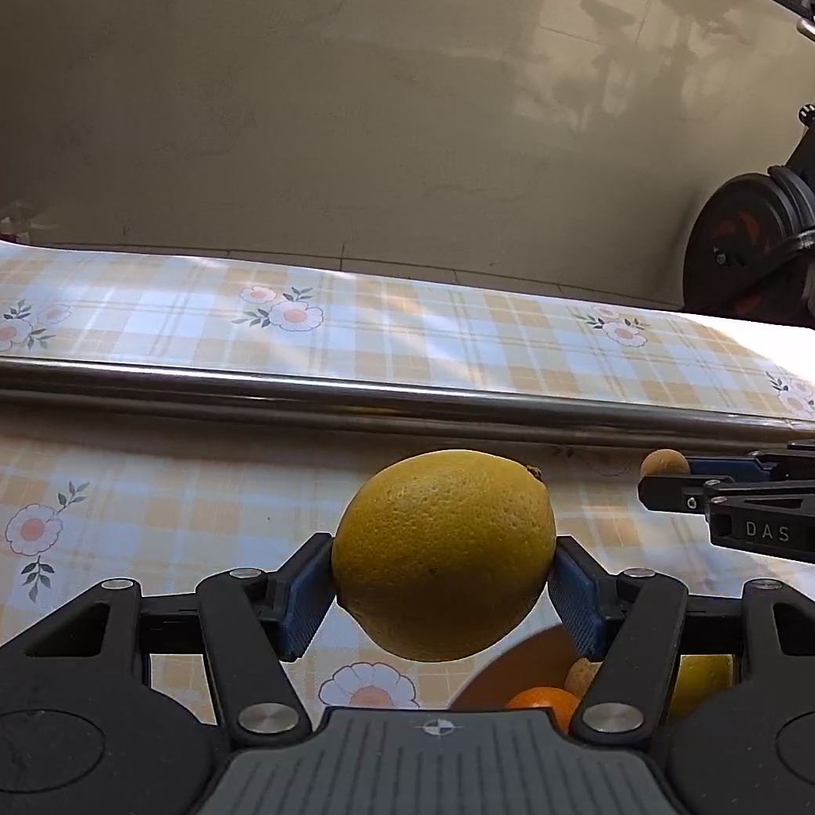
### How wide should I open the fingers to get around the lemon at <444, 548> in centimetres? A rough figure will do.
about 5cm

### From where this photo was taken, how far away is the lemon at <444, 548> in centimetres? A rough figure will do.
about 12cm

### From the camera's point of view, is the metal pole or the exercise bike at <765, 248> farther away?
the exercise bike

